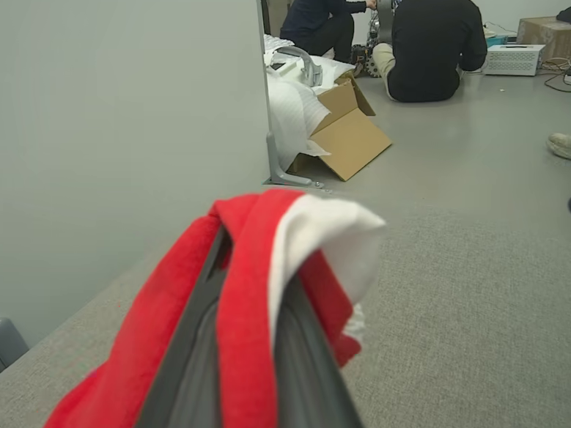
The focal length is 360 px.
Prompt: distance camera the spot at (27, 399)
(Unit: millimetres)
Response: 258 millimetres

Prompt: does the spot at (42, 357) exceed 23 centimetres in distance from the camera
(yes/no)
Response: yes

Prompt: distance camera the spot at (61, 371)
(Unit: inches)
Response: 11.4 inches

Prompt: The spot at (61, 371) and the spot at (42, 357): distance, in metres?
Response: 0.031 metres

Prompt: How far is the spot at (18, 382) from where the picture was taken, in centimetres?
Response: 27.2 centimetres

